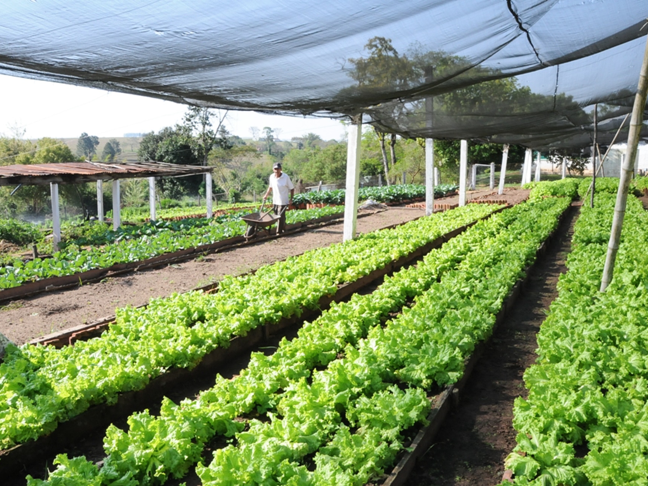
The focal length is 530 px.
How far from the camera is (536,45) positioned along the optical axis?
19.8 ft

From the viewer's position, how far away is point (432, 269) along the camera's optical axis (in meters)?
7.98

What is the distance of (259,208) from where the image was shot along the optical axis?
23.2m

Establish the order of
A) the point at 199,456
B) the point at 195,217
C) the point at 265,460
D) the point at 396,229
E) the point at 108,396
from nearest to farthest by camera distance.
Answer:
the point at 265,460 < the point at 199,456 < the point at 108,396 < the point at 396,229 < the point at 195,217

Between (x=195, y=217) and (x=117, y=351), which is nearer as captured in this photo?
(x=117, y=351)

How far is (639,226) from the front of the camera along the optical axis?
33.3ft

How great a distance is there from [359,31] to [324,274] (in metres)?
3.87

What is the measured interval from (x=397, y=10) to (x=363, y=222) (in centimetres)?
1410

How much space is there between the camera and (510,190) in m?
32.3

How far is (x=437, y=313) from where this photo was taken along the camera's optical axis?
5523mm

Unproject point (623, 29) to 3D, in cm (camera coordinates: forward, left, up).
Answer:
(596, -335, 238)

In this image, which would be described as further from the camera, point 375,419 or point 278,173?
point 278,173

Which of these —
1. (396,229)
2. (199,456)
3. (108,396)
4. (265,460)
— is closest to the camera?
(265,460)

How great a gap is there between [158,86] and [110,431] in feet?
11.8

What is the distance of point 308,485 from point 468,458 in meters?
1.42

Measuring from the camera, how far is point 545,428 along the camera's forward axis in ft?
10.9

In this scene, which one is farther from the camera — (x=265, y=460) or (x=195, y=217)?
(x=195, y=217)

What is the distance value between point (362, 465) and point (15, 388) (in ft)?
9.21

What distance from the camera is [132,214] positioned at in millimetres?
29511

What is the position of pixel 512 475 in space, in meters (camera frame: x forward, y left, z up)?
(3.19, -1.13, -1.39)

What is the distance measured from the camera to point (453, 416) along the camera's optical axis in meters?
4.30

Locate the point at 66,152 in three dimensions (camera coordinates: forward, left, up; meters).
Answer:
(47.42, 23.09, 8.11)

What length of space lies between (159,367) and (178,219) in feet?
63.0
